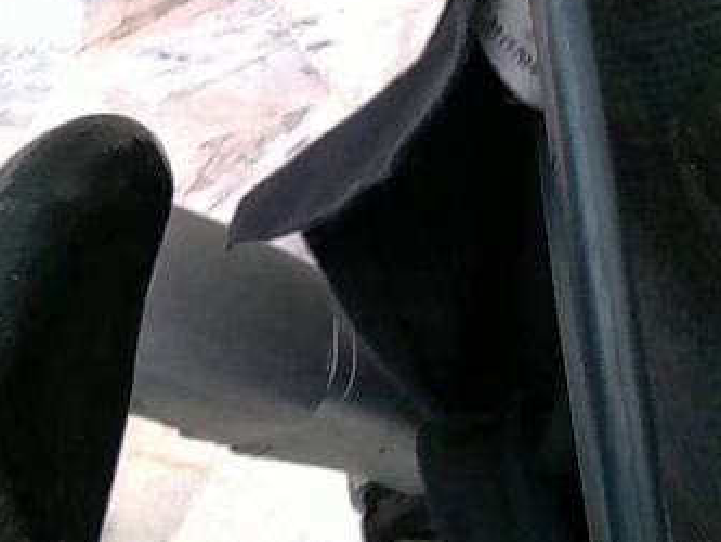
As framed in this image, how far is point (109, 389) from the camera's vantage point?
0.08m

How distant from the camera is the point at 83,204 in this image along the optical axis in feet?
0.24

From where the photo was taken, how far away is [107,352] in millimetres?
80

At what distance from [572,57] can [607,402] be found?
0.04 meters

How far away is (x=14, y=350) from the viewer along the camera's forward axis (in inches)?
2.42

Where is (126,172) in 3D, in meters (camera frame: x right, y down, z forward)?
(-0.022, -0.009, 0.083)

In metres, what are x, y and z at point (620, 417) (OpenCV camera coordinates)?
(0.025, 0.014, 0.084)

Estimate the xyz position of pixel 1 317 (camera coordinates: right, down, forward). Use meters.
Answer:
(-0.025, 0.003, 0.061)

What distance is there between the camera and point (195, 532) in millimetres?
937

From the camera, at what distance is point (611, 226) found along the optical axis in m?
0.09

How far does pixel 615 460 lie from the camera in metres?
0.08

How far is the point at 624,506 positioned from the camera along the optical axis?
0.08 m

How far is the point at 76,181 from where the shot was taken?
0.242 feet

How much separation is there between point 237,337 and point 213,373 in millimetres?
16

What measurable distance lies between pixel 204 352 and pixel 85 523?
230 mm
